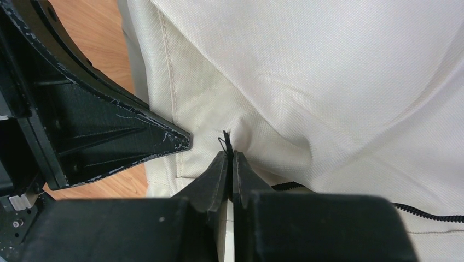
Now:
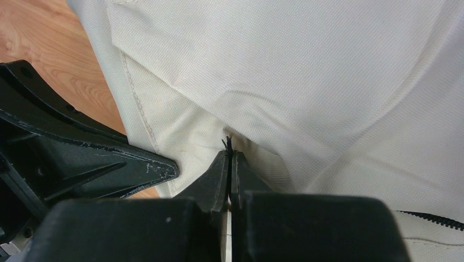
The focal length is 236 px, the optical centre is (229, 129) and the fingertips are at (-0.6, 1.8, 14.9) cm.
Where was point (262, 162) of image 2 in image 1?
[280, 150]
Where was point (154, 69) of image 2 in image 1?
[192, 38]
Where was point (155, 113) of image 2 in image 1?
[184, 83]
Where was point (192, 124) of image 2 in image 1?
[218, 100]
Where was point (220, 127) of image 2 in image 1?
[245, 108]
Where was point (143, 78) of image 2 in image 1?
[180, 47]
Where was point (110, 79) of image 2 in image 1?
[144, 43]
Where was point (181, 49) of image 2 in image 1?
[222, 22]
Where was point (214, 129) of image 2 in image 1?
[238, 109]
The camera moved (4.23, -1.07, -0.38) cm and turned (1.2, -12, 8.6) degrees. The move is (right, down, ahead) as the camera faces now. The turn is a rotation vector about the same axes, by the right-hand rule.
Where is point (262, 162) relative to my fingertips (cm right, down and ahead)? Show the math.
Match in image 1: (280, 150)
Lens distortion: small
With the camera's turn undone = (280, 150) rotated by (-1.2, 12, -8.6) degrees = (338, 144)
Parallax in x = 338 − 262 = 76 px
Pixels from centre = 338 − 229 = 109 px
Depth = (focal length × move right − pixels from centre × move ahead) / parallax = (236 × 4.23 − 109 × (-0.38)) / 76 = (998.28 − (-41.42)) / 76 = 1039.7 / 76 = 13.7 cm
Right of the camera = (x − centre x) × depth / focal length = (262 − 229) × 13.7 / 236 = 1.9 cm
Down from the camera = (y − centre y) × depth / focal length = (162 − 129) × 13.7 / 236 = 1.9 cm
Offset = (right, down, depth) − fingertips = (1.9, 1.9, 13.7) − (-0.6, 1.8, 14.9) = (2.5, 0.1, -1.2) cm
Would closing now pinch that exact spot? maybe
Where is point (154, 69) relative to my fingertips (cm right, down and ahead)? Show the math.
Match in image 1: (192, 38)
Lens distortion: small
With the camera's turn undone = (192, 38) rotated by (-1.2, 12, -8.6) degrees = (229, 48)
Parallax in x = 229 − 154 = 75 px
Pixels from centre = 229 − 229 = 0 px
Depth = (focal length × move right − pixels from centre × move ahead) / parallax = (236 × 4.23 − 0 × (-0.38)) / 75 = (998.28 − 0) / 75 = 998.28 / 75 = 13.3 cm
Right of the camera = (x − centre x) × depth / focal length = (154 − 229) × 13.3 / 236 = -4.2 cm
Down from the camera = (y − centre y) × depth / focal length = (69 − 129) × 13.3 / 236 = -3.4 cm
Offset = (right, down, depth) − fingertips = (-4.2, -3.4, 13.3) − (-0.6, 1.8, 14.9) = (-3.6, -5.2, -1.6) cm
Would closing now pinch that exact spot? no
